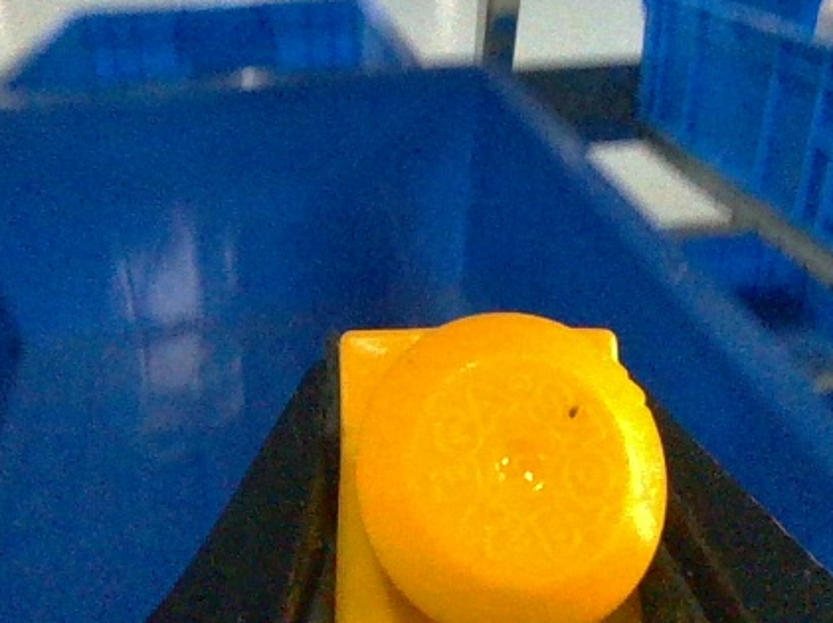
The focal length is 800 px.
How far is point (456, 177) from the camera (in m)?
0.524
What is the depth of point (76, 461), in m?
0.446
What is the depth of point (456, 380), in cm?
6.8
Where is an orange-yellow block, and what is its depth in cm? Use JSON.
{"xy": [505, 481], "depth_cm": 6.5}
